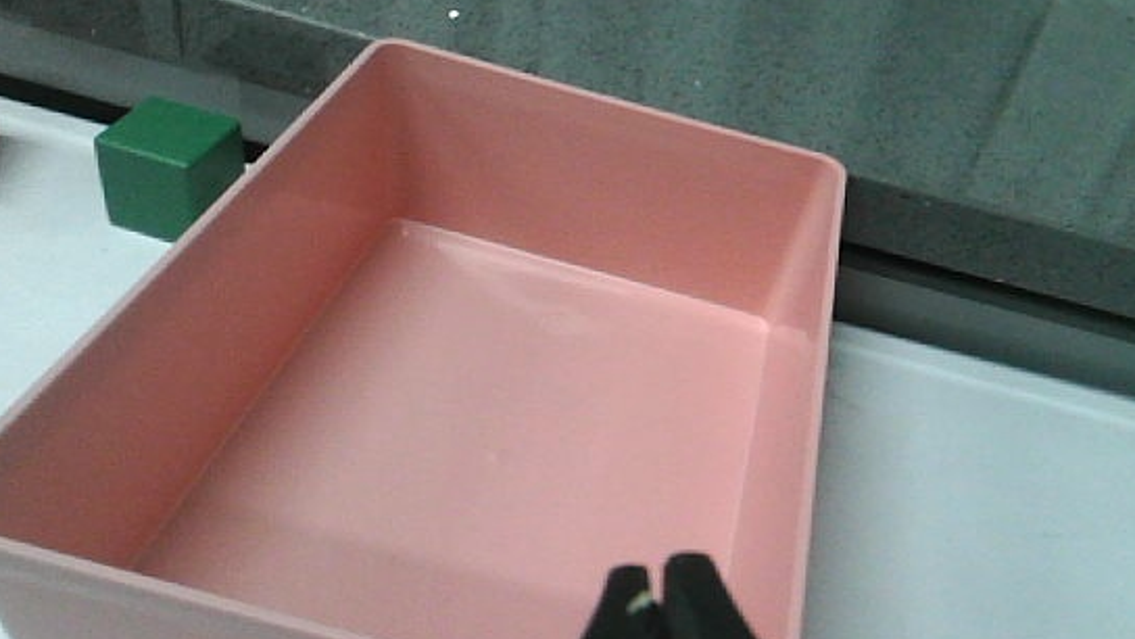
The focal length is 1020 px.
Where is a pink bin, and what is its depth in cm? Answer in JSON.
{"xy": [816, 343], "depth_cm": 40.5}
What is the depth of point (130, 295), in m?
0.34
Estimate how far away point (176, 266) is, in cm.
36.2
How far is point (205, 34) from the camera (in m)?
0.53
